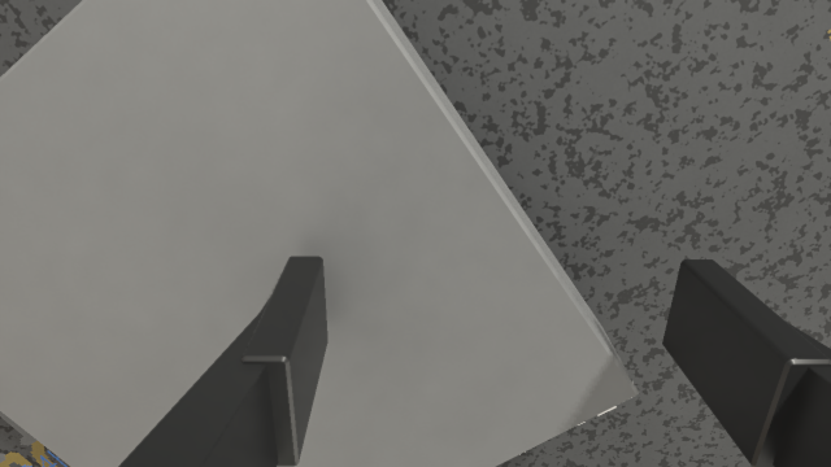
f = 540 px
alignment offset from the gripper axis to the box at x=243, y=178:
left: 0.052 m, up: 0.026 m
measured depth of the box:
0.108 m
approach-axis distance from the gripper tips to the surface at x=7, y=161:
0.005 m
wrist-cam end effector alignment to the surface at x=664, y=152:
right: 0.045 m, up: 0.024 m
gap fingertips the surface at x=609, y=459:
0.096 m
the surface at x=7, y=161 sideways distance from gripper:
left: 0.098 m
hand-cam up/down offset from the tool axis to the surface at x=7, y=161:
up: 0.030 m
